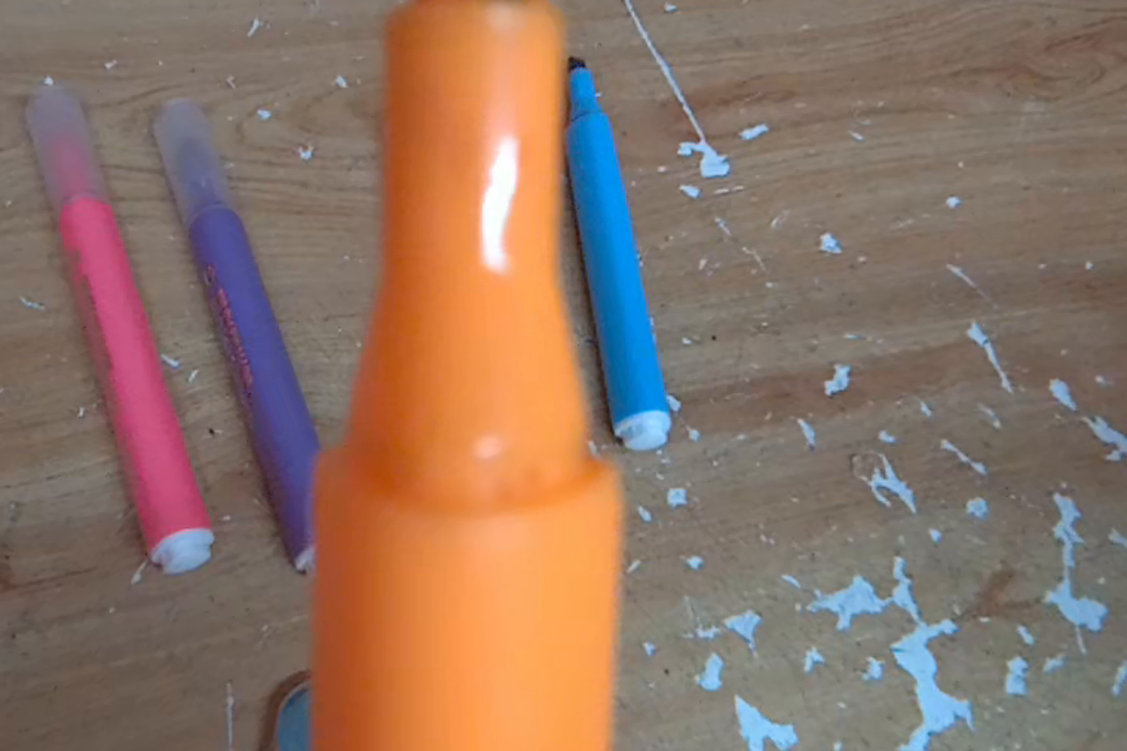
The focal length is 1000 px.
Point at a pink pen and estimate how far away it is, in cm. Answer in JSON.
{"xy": [126, 361], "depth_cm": 25.2}
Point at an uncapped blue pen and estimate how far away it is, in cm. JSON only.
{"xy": [609, 253], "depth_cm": 28.7}
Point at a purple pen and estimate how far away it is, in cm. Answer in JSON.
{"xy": [253, 361], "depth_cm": 25.9}
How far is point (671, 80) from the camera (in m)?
0.331
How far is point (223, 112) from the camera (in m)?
0.302
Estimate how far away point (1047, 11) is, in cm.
37.0
